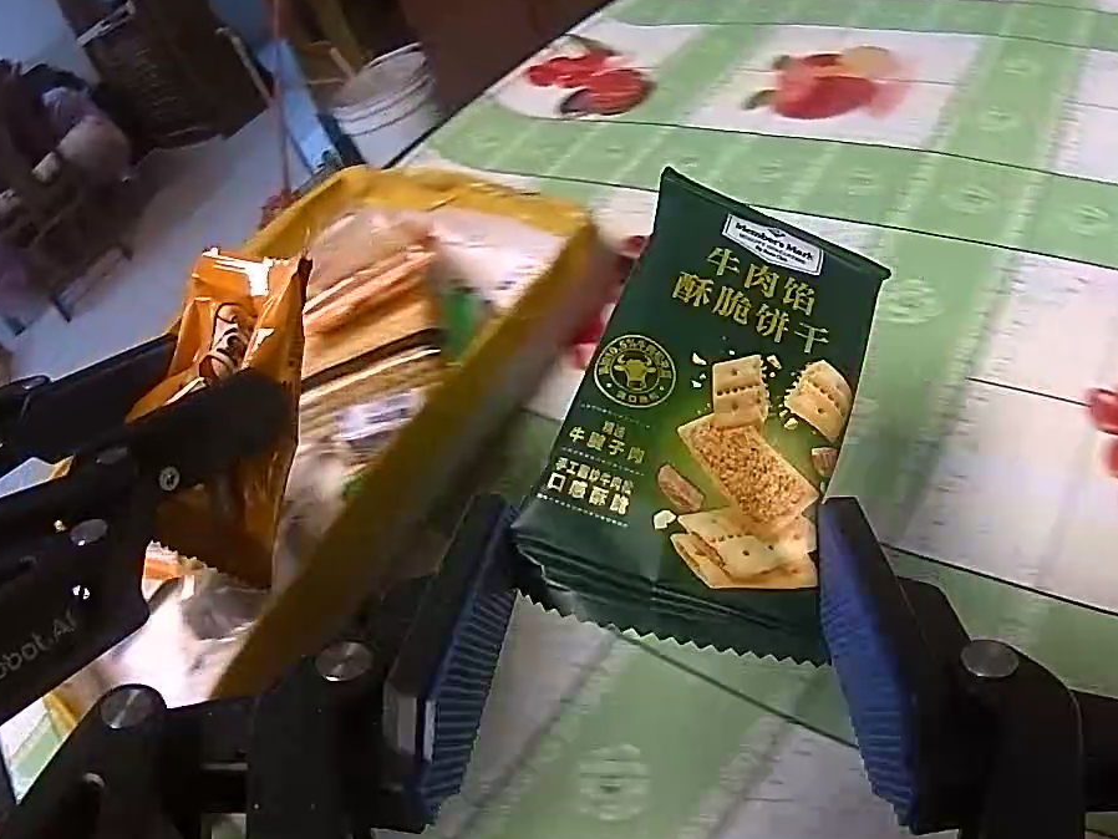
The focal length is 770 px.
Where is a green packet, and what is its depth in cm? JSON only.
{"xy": [671, 513], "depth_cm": 11.2}
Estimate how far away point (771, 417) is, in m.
0.123
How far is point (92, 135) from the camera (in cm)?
246.5
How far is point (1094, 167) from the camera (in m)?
0.295
